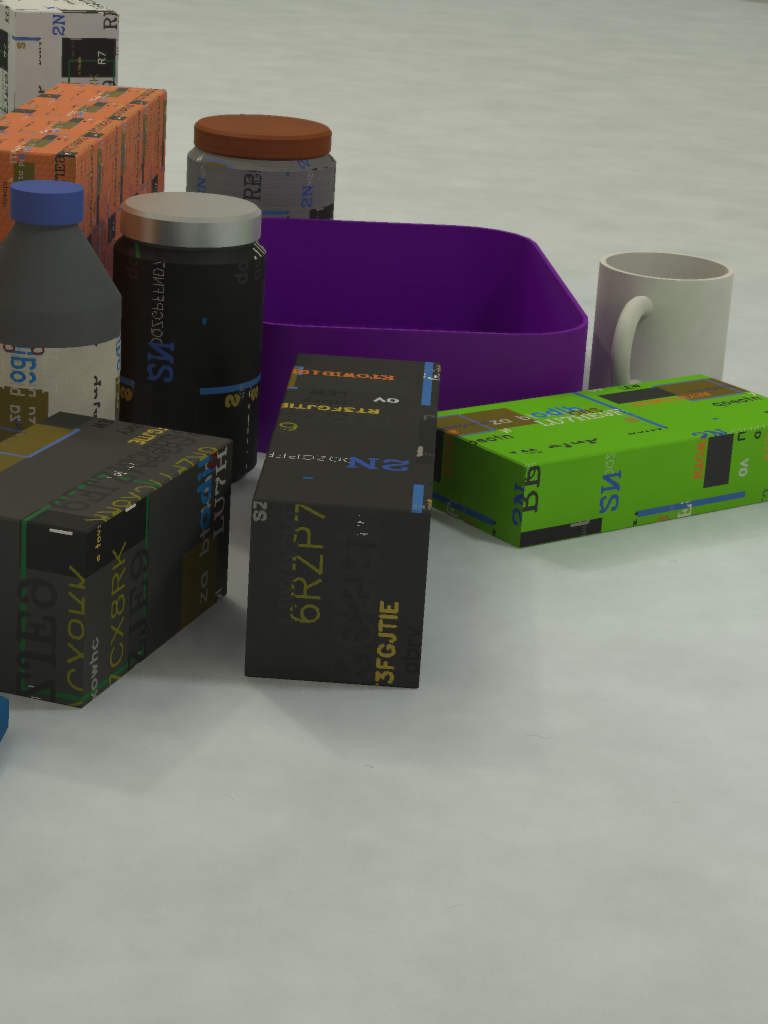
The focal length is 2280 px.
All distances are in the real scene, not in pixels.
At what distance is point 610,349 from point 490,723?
42.0 centimetres

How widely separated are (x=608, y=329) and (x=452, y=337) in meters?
0.13

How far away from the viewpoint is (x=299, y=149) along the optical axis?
1339mm

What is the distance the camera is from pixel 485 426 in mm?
1034

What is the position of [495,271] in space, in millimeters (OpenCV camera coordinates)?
(66, -142, 1341)

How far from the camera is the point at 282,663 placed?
83.5 centimetres

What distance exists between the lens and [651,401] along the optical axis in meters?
1.09

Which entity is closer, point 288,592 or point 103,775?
point 103,775

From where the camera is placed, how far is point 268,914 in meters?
0.67

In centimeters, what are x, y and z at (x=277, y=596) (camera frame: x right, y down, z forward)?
(-3.9, 3.1, 82.7)

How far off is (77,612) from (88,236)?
287mm

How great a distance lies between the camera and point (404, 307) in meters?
1.35

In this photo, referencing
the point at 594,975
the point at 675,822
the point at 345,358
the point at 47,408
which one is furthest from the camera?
the point at 345,358

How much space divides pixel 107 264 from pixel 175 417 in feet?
0.32

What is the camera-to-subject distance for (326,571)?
823 mm

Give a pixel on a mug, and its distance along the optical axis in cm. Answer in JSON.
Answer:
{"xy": [659, 318], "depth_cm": 117.2}

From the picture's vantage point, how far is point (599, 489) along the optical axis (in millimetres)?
1010

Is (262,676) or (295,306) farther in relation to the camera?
(295,306)
